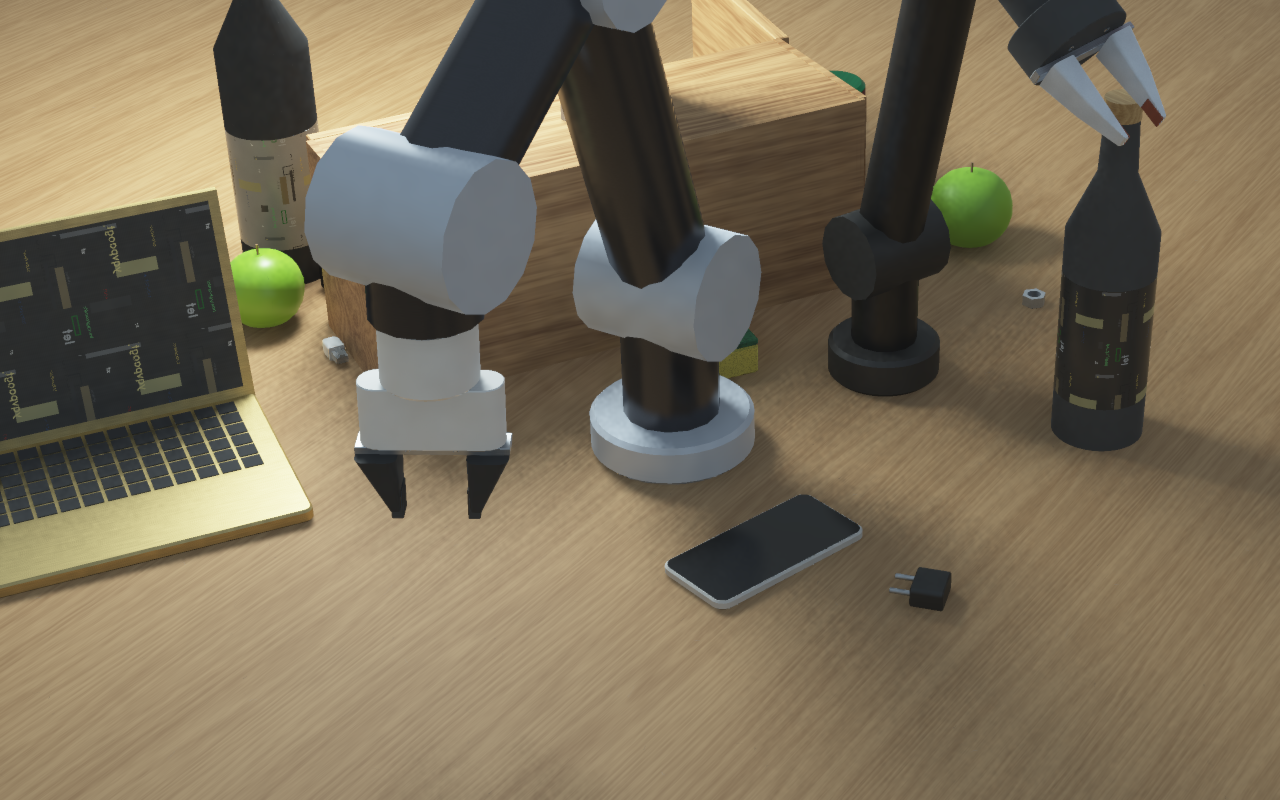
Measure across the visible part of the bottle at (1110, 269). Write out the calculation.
Physical span: about 7.5 cm
Edge pixels: (1062, 266), (1157, 273)
Span in pixels = sqrt((1157 - 1062)^2 + (273 - 266)^2) = 95 px
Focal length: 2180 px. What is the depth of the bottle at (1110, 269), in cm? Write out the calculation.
Depth = focal length * physical span / span in pixels = 2180 * 7.5 / 95 = 172.1 cm
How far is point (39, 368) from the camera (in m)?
1.845
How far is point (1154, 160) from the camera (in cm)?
228.9
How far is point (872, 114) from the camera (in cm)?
241.7
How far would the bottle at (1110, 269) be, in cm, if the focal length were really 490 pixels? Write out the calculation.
Depth = focal length * physical span / span in pixels = 490 * 7.5 / 95 = 38.7 cm
